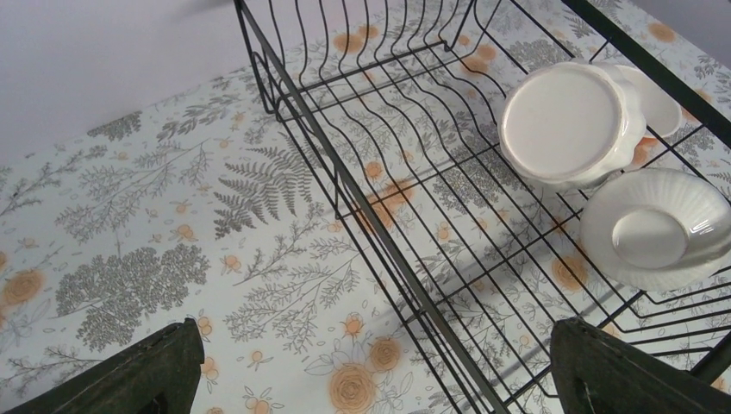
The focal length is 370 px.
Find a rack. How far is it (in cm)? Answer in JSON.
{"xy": [384, 94], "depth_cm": 48.6}
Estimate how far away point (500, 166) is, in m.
0.45
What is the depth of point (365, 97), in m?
0.48
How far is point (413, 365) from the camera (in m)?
0.34
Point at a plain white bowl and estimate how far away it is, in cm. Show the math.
Location: (656, 217)
Endpoints: (655, 169), (655, 290)
Size in the image = 290 − 169 = 121 px
True size ≈ 10.8 cm
Distance = focal length × true size / size in the image = 370 × 10.8 / 121 = 33.0 cm
